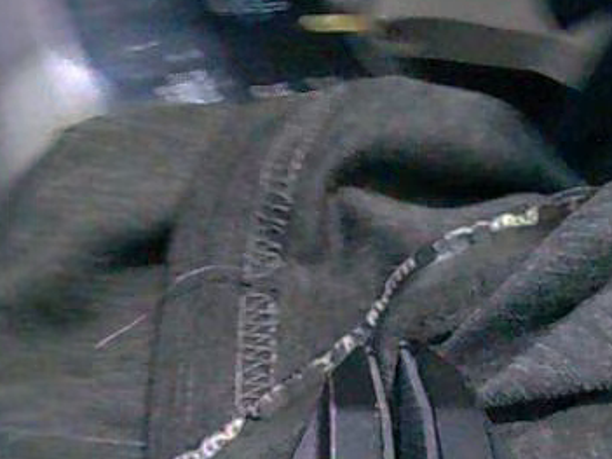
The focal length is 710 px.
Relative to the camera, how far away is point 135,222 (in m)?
0.136

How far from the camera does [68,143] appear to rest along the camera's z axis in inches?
5.73

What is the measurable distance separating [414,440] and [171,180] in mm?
78

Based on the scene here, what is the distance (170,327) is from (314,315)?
0.026m

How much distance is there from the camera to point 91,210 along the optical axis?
0.136 metres

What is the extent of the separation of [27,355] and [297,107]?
0.235 feet

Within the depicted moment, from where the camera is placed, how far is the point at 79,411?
12.1 centimetres

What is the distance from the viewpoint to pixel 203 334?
0.122 meters

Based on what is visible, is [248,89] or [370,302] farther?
[248,89]

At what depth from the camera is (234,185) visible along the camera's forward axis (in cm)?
13.7

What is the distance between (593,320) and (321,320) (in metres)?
0.044

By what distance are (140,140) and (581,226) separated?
87 millimetres

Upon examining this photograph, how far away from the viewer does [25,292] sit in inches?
5.06

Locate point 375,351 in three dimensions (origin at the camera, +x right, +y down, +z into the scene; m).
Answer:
(0.011, 0.020, 0.112)

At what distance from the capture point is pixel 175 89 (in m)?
0.206

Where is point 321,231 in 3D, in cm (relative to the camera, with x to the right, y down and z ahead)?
(0.3, 0.0, 13.1)

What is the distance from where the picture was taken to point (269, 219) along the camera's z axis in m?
0.131

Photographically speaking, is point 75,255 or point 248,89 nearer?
point 75,255

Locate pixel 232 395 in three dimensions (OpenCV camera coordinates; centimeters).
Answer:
(-1.2, 2.7, 11.3)

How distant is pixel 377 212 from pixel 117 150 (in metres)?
0.055
